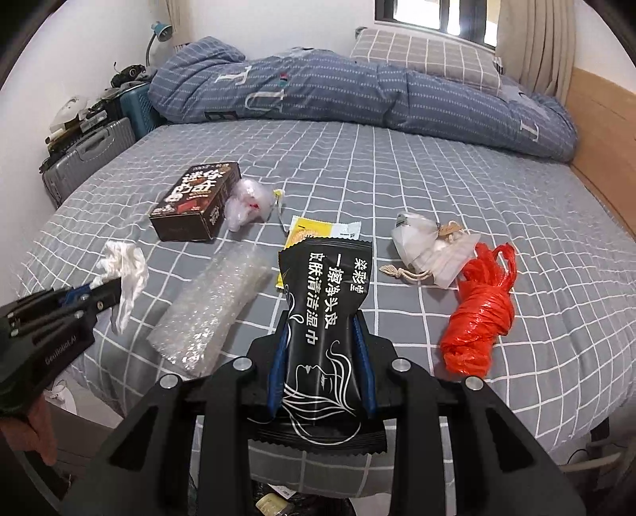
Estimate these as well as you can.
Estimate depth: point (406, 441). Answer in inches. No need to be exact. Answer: About 2 in from the camera.
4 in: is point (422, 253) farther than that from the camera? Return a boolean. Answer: true
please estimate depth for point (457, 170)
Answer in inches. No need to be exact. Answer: Around 19 in.
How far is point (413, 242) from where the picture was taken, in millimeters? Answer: I'd estimate 250 mm.
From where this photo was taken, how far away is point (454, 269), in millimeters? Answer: That's 228 mm.
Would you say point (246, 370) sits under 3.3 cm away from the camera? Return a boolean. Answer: false
